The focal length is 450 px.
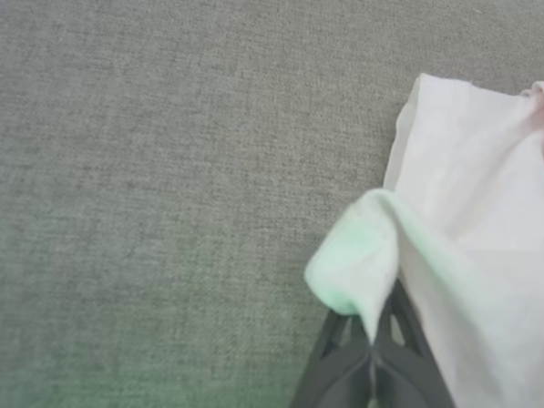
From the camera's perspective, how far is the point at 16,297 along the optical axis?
118 millimetres

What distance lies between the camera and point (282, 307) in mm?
118

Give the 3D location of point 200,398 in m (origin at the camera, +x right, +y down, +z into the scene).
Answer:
(-0.016, 0.045, 0.108)

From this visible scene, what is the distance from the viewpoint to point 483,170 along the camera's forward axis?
120 mm

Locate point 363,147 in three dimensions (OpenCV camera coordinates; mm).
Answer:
(30, -19, 146)

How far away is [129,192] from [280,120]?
1.96 inches

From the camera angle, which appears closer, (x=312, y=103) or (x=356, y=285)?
(x=356, y=285)

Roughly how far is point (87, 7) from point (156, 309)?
115mm

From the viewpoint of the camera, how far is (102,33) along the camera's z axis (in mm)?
167

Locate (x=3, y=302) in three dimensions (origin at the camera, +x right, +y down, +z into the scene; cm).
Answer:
(-6.0, 2.3, 11.7)

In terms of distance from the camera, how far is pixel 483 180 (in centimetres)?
11.8

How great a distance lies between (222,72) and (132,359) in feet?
0.311

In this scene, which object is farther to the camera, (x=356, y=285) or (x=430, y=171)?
(x=430, y=171)

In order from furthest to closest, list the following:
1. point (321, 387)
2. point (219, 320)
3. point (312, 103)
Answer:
point (312, 103), point (219, 320), point (321, 387)

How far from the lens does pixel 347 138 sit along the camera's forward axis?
14.8 centimetres

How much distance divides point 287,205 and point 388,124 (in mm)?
49

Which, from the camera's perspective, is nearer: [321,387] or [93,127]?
[321,387]

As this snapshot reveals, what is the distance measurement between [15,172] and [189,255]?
5.1 cm

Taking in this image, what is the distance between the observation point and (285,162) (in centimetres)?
14.1

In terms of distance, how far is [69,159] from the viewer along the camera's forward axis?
13.7 cm

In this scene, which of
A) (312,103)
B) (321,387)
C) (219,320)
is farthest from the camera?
(312,103)

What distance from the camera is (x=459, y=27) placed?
0.623ft

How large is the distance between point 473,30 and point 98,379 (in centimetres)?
19.2
